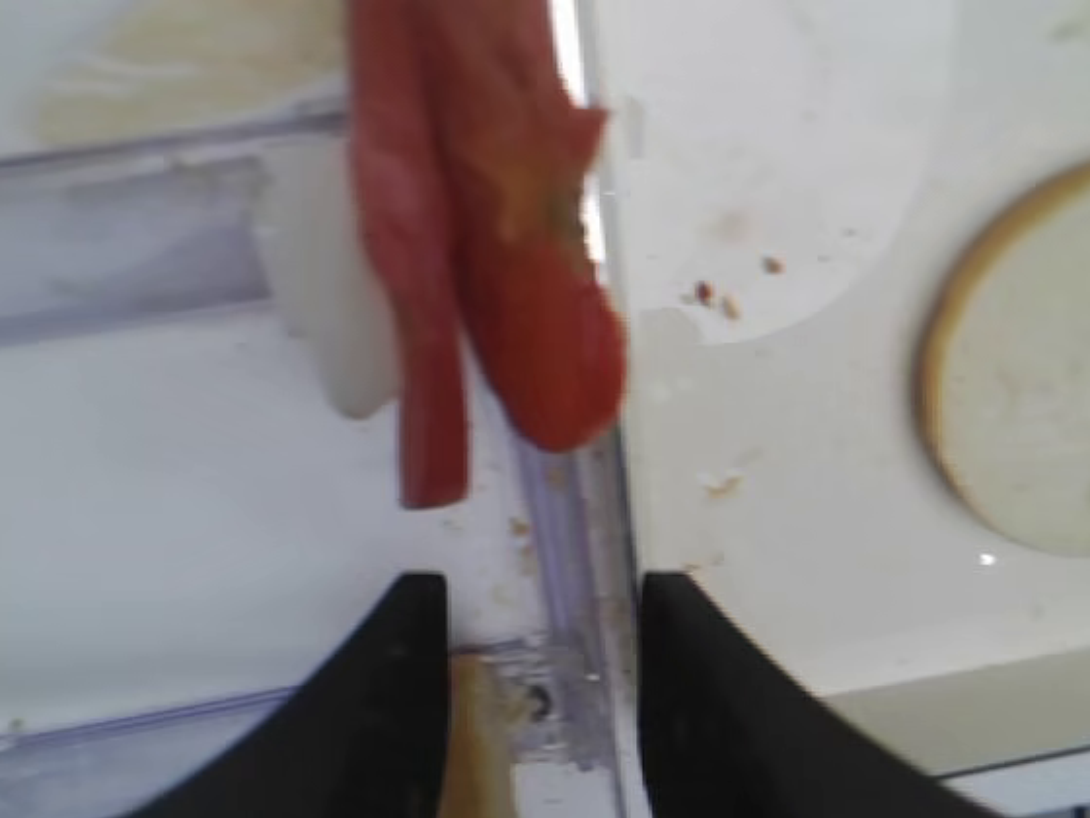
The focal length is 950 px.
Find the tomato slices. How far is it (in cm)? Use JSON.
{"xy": [489, 234], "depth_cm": 14.8}
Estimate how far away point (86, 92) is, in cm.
17.0
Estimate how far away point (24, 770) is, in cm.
24.3
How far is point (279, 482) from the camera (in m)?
0.212
